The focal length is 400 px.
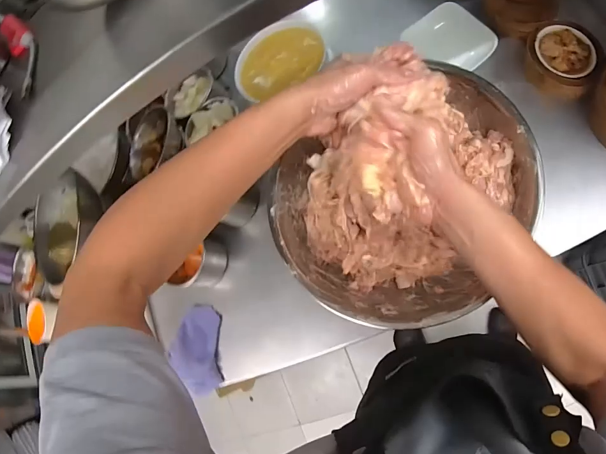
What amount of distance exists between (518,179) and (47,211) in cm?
80.5

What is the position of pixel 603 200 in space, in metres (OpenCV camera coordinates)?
(0.503, -0.044, 0.526)

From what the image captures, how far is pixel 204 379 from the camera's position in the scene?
27.02 inches

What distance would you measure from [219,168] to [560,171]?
0.57 meters

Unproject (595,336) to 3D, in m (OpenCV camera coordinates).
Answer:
(0.245, 0.096, 0.259)

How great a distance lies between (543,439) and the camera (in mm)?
216

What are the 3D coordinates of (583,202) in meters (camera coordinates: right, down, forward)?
(0.472, -0.040, 0.546)

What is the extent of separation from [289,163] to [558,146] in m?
0.46

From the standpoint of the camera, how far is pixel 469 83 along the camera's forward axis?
1.717ft

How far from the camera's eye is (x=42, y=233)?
0.64m

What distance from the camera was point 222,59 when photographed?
0.84 meters

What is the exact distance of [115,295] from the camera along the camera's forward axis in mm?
255

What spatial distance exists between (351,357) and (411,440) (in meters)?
1.27

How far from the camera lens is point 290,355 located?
0.67m

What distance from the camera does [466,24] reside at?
2.043ft

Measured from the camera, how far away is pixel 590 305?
0.879ft
